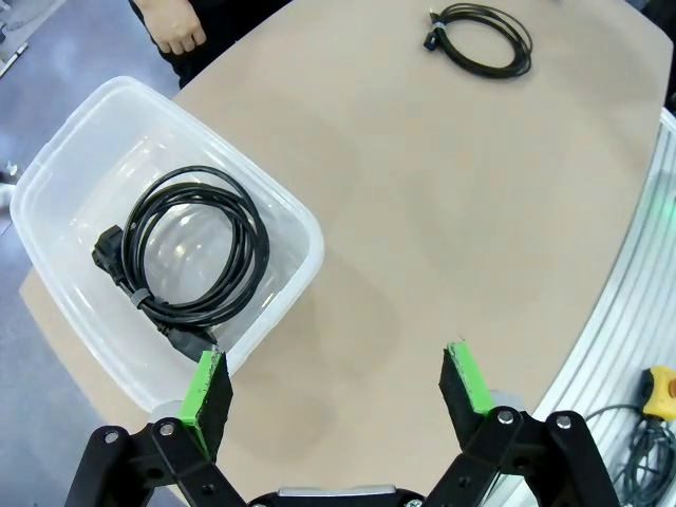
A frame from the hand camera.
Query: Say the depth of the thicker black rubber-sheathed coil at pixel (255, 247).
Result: 0.363 metres.
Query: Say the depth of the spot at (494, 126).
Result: 0.444 metres.
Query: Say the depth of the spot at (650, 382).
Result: 0.355 metres.
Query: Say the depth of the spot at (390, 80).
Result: 0.465 metres.
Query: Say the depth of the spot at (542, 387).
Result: 0.362 metres.
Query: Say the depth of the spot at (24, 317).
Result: 1.322 metres.
